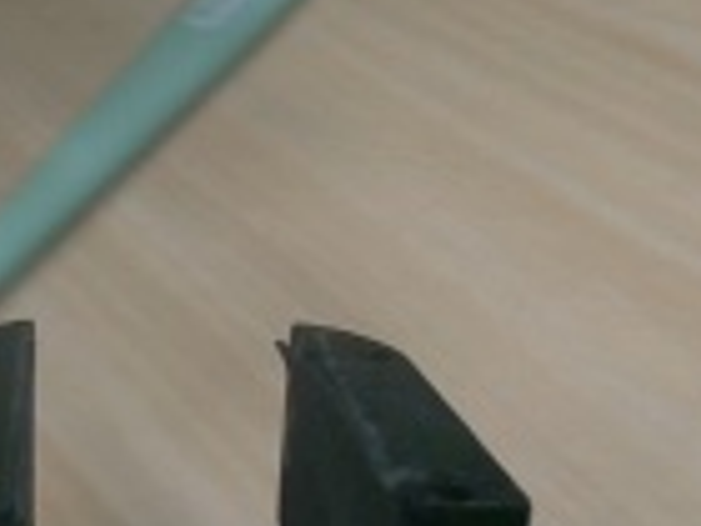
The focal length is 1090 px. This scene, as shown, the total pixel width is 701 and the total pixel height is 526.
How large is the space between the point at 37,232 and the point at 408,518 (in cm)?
9.8

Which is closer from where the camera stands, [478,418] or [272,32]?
[478,418]

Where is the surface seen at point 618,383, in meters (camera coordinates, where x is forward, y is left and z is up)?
(0.150, -0.033, -0.016)

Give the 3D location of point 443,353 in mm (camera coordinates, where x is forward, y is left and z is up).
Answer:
(152, -12, -12)

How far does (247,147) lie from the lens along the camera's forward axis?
0.17 metres

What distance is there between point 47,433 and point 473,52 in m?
0.10

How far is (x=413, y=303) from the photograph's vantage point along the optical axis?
0.515 feet

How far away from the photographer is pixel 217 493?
0.14 m

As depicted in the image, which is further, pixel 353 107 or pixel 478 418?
pixel 353 107

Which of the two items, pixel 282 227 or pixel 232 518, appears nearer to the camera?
pixel 232 518

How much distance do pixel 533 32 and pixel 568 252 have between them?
0.156 feet

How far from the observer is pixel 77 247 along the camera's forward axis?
0.525 feet

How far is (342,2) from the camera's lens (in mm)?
199

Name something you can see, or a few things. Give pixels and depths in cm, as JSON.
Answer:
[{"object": "brush", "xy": [62, 197], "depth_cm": 15.9}]

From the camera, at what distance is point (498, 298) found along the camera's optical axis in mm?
159

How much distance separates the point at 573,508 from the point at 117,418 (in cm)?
5.7

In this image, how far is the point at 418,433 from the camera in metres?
0.08

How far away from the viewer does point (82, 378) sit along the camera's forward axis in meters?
0.14
